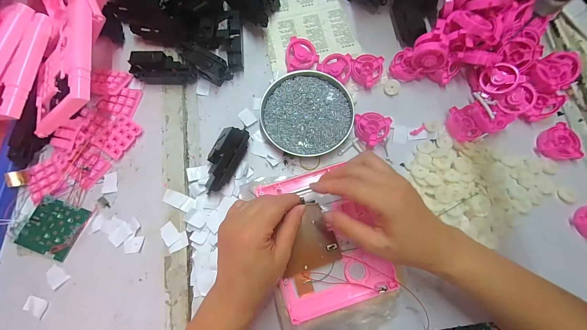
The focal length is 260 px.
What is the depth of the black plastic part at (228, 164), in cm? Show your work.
Opposite edges: (244, 128), (207, 193)
Actual size ≈ 10.8 cm
Apparent size = √((244 − 207)² + (193 − 128)²) = 75 px
Distance = focal length × actual size / apparent size = 260 × 10.8 / 75 = 37.4 cm
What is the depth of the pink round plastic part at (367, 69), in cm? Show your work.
Opposite edges: (367, 54), (367, 89)
Actual size ≈ 5.6 cm
Apparent size = 89 − 54 = 35 px
Distance = focal length × actual size / apparent size = 260 × 5.6 / 35 = 41.6 cm
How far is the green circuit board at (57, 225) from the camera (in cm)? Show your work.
Opposite edges: (66, 203), (36, 252)
Actual size ≈ 8.0 cm
Apparent size = √((66 − 36)² + (252 − 203)²) = 57 px
Distance = focal length × actual size / apparent size = 260 × 8.0 / 57 = 36.5 cm
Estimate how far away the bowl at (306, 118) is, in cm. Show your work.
Opposite edges: (259, 113), (355, 113)
Actual size ≈ 14.7 cm
Apparent size = 355 − 259 = 96 px
Distance = focal length × actual size / apparent size = 260 × 14.7 / 96 = 39.8 cm
